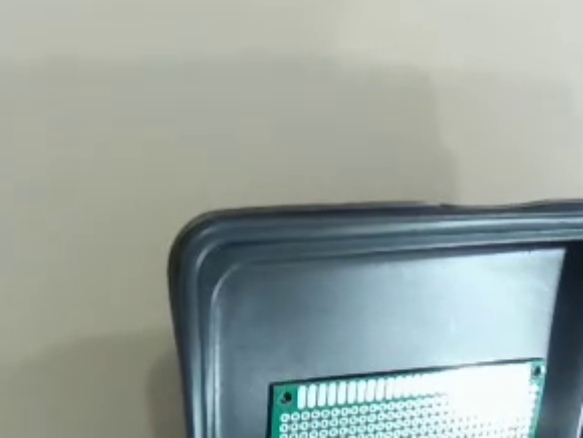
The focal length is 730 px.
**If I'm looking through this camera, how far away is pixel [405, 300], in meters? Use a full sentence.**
The distance between the lens and pixel [405, 300] is 0.154 m.

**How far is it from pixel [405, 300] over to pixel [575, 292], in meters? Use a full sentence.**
The vector from pixel [405, 300] to pixel [575, 292] has a length of 0.048 m.

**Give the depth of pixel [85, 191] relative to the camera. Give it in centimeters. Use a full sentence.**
Seen from the camera, pixel [85, 191] lies at a depth of 16.7 cm.

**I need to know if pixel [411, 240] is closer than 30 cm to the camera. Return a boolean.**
True

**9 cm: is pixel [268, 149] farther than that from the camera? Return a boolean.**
True

